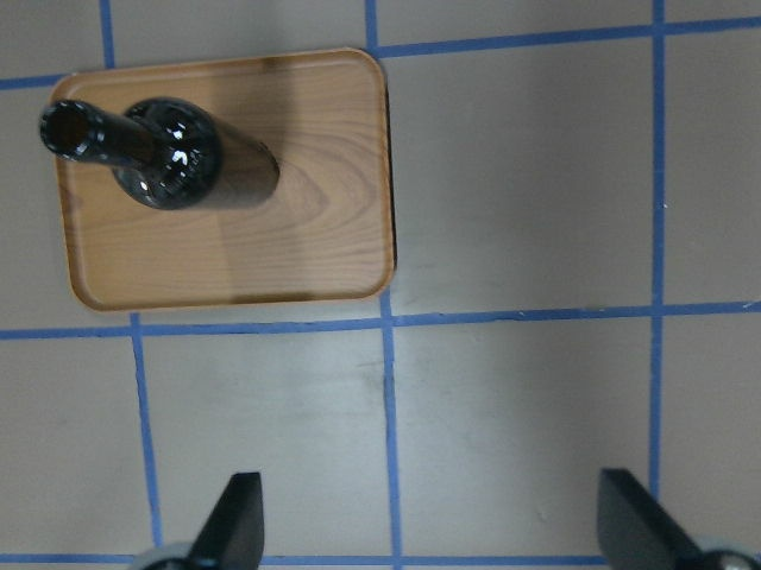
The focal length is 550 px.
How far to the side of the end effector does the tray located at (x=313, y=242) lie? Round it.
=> 0.08 m left
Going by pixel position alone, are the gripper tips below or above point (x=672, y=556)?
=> Above
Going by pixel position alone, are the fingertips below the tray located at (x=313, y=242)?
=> Yes
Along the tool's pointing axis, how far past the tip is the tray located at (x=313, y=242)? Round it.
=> Around 0.35 m
